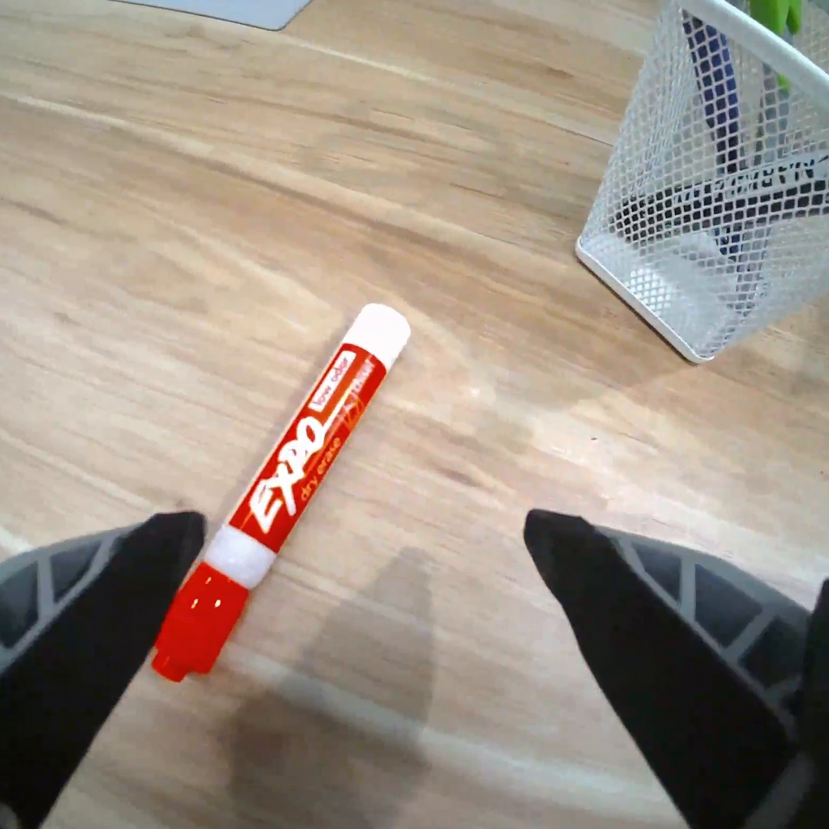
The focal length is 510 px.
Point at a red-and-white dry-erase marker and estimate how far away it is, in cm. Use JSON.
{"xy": [238, 555], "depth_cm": 13.5}
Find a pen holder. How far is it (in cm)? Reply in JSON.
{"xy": [761, 180], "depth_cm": 12.5}
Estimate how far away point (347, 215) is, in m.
0.204
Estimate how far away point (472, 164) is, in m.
0.224
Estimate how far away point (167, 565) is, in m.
0.096
